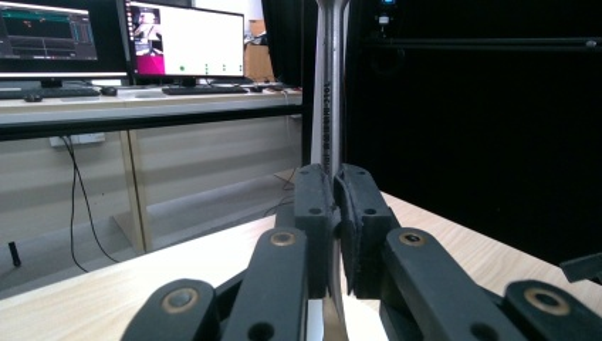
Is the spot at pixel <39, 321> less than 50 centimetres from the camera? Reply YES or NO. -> YES.
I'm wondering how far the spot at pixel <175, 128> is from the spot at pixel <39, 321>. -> Roughly 118 centimetres.
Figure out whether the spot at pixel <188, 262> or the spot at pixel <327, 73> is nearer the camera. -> The spot at pixel <327, 73>.
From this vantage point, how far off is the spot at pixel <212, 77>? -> Roughly 174 centimetres.
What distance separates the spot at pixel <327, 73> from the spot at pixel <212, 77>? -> Roughly 179 centimetres.
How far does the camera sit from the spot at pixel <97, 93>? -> Roughly 133 centimetres.
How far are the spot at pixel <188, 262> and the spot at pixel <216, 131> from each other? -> Roughly 121 centimetres.
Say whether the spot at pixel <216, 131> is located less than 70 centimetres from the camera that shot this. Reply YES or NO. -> NO.
